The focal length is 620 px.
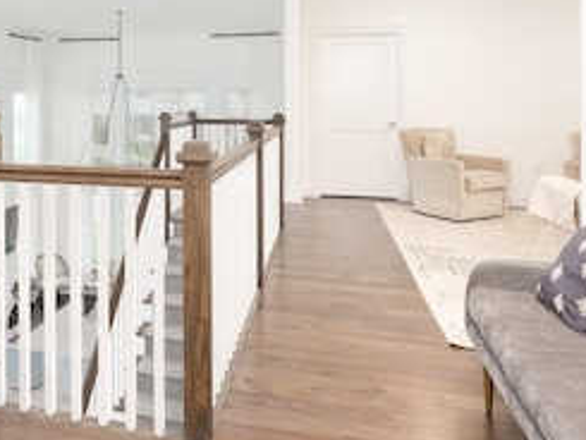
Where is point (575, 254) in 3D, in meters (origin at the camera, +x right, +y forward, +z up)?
(0.91, 2.53, -0.08)

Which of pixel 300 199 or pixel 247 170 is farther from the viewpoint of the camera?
pixel 300 199

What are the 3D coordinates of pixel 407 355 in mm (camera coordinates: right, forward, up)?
(456, 3211, -579)

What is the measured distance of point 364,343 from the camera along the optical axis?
130 inches

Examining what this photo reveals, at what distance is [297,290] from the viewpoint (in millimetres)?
4035

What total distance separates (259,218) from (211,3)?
4.41m

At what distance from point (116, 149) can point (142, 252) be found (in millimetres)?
7719

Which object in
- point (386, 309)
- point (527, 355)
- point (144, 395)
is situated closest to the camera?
point (527, 355)

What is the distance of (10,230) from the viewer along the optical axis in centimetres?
833

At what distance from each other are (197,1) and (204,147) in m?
5.85

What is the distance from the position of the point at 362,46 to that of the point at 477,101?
130 cm

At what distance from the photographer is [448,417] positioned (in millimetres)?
2688

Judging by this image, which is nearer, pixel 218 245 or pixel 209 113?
pixel 218 245

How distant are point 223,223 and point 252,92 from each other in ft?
25.1

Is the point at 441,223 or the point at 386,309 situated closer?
the point at 386,309

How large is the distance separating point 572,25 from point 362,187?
2.61 metres

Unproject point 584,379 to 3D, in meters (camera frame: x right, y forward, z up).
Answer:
(0.71, 2.01, -0.39)

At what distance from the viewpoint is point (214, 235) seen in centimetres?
230

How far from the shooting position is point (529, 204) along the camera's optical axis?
6.96 meters

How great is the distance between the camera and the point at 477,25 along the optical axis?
7.06m

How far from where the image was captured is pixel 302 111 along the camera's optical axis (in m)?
6.74

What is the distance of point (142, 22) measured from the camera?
8829 millimetres

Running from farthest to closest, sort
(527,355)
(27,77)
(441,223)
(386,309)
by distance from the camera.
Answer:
(27,77), (441,223), (386,309), (527,355)
